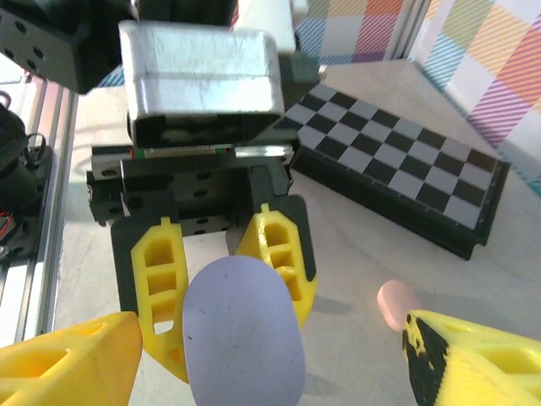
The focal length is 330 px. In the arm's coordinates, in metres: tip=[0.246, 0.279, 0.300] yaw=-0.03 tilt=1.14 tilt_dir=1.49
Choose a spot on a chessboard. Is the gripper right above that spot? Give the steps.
Chessboard: at (418, 177)
Going straight down, the gripper lands at: (264, 352)
Error right in the image ≈ 0.241 m
Error up in the image ≈ 0.297 m
Image right, in the arm's axes = (cos(yaw), sin(yaw)) = (cos(-0.03), sin(-0.03)) = (1.000, -0.030)
Image up, in the arm's axes = (-sin(yaw), cos(yaw)) = (0.030, 1.000)
Move = error right × image right + error up × image up = 0.241 × (1.000, -0.030) + 0.297 × (0.030, 1.000) = (0.250, 0.290) m
Target = tip + move = (0.246, 0.279) + (0.250, 0.290) = (0.496, 0.569) m
Length of the move = √(0.250² + 0.290²) = 0.383 m
Lined up (within 0.02 m)? 0.383 ≥ 0.02, so no
